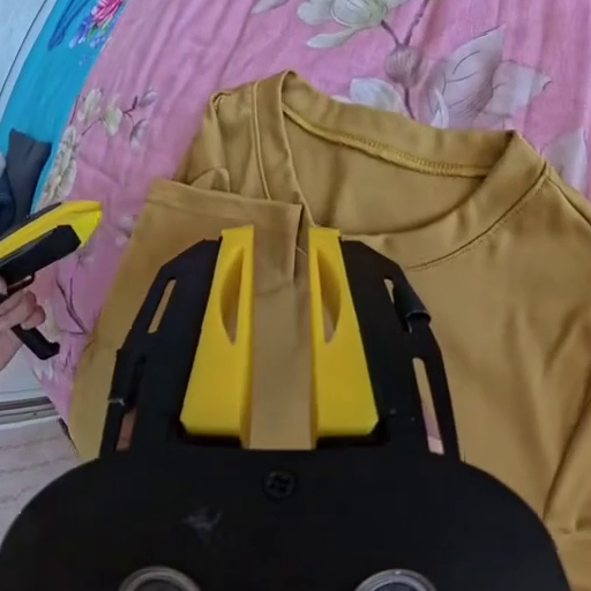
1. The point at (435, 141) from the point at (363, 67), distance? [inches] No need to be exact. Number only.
3
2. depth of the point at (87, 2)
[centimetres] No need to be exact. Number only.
39
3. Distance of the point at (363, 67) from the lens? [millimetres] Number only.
174
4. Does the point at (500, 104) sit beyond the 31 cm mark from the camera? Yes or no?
no
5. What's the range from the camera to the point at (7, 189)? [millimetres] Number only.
394
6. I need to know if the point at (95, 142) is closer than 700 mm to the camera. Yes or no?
yes
